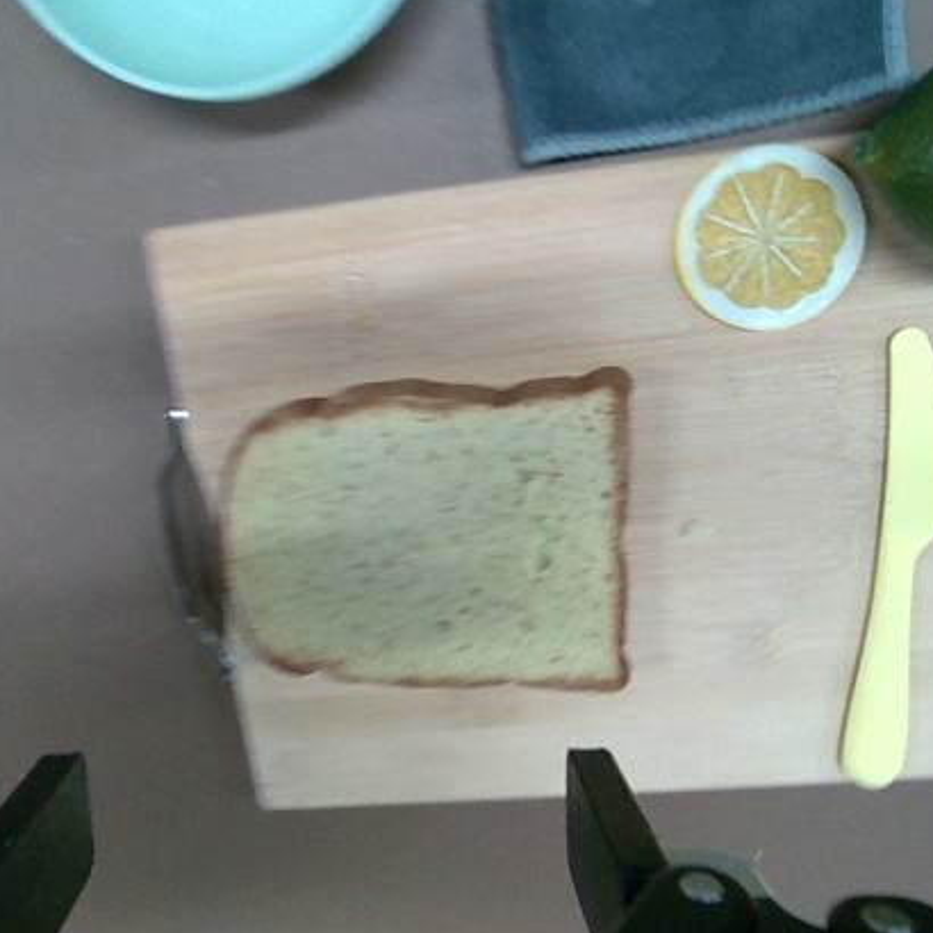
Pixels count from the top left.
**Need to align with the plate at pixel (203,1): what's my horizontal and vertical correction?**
Left 0.046 m, up 0.188 m

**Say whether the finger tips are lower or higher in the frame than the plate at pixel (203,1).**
Lower

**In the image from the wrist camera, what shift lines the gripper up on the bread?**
Right 0.024 m, up 0.014 m

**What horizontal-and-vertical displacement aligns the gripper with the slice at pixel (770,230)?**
Right 0.134 m, up 0.115 m

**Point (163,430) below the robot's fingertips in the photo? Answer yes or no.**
No

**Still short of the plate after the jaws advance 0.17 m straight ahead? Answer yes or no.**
No

